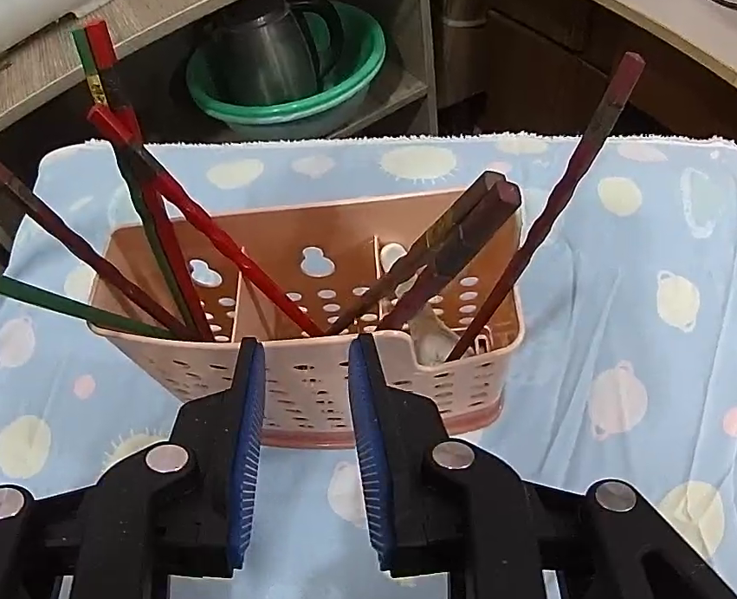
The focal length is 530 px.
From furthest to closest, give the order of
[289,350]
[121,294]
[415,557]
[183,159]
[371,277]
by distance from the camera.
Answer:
[183,159]
[371,277]
[121,294]
[289,350]
[415,557]

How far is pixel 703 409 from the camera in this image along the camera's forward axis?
0.29 metres

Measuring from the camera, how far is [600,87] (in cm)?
73.2

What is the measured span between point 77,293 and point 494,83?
33.79 inches

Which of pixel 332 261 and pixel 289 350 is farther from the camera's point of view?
pixel 332 261

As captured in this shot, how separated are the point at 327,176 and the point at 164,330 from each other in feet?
0.68

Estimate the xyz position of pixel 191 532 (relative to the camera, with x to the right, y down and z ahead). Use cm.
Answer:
(-2.4, 3.4, 6.9)

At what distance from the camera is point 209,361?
0.706 feet

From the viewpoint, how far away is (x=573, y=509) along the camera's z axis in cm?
7.8

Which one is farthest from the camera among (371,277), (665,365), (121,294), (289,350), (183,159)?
(183,159)

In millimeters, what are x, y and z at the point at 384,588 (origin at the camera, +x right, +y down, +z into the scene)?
(13, 163, 272)

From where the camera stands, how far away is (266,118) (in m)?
0.75

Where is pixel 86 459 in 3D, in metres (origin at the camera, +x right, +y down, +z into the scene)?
(-0.189, 0.117, 0.324)

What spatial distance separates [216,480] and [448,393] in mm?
196

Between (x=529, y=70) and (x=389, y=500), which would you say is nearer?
(x=389, y=500)

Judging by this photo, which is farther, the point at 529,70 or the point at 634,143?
the point at 529,70

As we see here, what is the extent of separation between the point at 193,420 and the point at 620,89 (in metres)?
0.18

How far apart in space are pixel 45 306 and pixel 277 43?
0.69 meters

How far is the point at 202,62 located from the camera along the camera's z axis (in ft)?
2.73

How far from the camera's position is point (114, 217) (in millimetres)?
401

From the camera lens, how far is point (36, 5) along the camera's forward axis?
0.49 m

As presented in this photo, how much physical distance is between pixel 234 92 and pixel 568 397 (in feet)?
2.42

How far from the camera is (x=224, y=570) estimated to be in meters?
0.07
